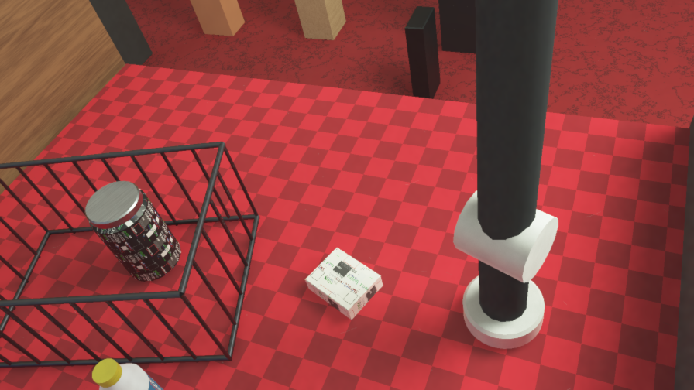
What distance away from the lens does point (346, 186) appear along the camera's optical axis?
0.976 m

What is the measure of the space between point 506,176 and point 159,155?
2.569ft

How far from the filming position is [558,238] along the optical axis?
32.77 inches

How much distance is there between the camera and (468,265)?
830mm

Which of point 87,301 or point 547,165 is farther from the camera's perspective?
point 547,165

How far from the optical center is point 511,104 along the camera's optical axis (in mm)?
466

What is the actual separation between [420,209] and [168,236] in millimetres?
398

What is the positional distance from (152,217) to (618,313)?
2.165 ft

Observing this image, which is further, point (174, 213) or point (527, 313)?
point (174, 213)

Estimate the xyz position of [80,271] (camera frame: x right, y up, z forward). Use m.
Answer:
(-0.443, -0.128, 0.960)

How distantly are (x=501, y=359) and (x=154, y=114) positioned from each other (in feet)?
2.811

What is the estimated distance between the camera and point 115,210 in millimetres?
820

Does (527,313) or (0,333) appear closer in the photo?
(527,313)

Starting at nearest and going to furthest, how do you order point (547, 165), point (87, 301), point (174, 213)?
point (87, 301) → point (547, 165) → point (174, 213)

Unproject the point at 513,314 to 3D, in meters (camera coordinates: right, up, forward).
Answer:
(0.205, -0.148, 0.713)

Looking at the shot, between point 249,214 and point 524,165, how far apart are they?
0.551 meters

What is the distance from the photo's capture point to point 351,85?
2509 millimetres

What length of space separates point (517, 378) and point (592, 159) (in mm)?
394

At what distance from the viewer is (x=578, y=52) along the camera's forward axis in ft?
7.793

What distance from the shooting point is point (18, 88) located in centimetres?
115.0

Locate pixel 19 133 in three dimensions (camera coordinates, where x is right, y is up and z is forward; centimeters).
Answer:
(-66.3, 12.5, 116.9)

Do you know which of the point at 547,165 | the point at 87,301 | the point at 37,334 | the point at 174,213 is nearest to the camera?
the point at 87,301

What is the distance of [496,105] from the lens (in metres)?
0.473
